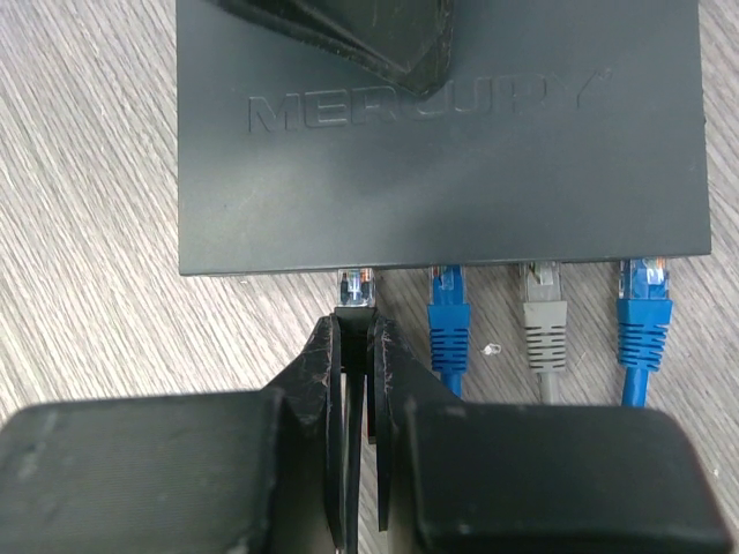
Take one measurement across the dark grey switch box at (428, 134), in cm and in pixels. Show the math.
True span ~ 15.4 cm
Edges: (179, 137), (703, 131)
Span in pixels = sqrt((703 - 179)**2 + (137 - 131)**2) = 524 px
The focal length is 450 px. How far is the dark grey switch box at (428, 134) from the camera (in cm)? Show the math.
Distance from the camera = focal length * true span / span in pixels = 450 * 15.4 / 524 = 13.2 cm
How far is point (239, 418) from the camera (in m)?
0.04
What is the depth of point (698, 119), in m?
0.12
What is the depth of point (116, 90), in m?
0.17
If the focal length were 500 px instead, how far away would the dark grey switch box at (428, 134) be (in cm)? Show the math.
Distance from the camera = focal length * true span / span in pixels = 500 * 15.4 / 524 = 14.7 cm
